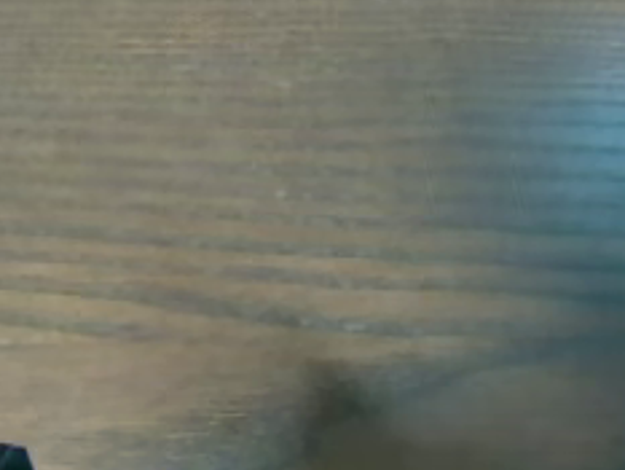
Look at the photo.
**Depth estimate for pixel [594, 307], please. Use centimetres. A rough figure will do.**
~18 centimetres.

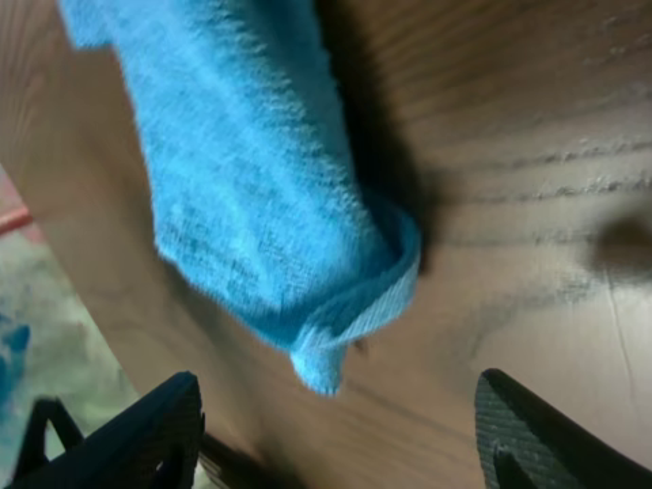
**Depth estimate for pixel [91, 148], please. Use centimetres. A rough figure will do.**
~33 centimetres.

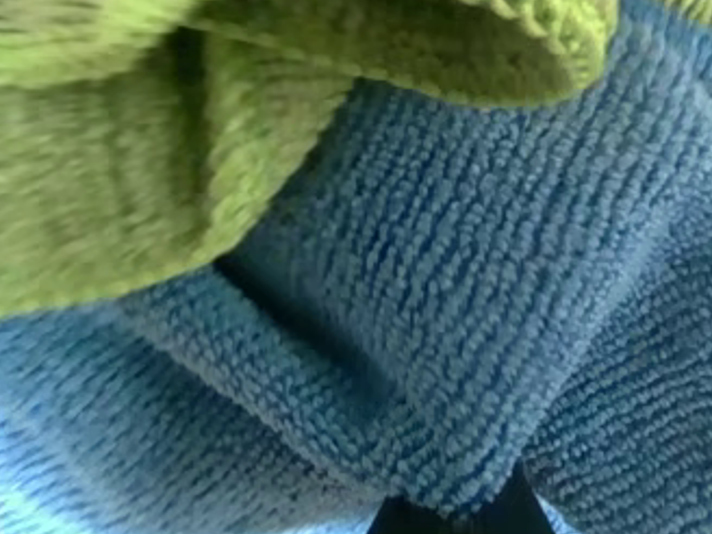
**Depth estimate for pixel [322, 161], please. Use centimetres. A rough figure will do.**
~8 centimetres.

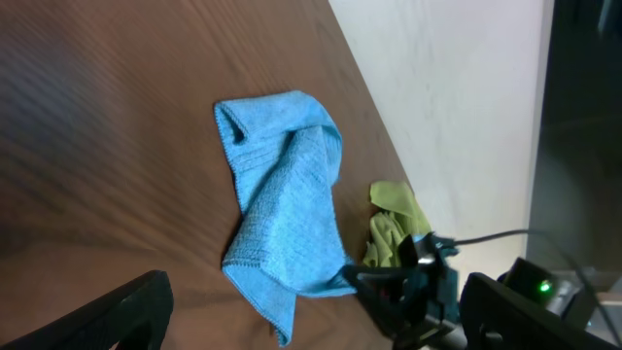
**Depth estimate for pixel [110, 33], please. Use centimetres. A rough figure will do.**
~20 centimetres.

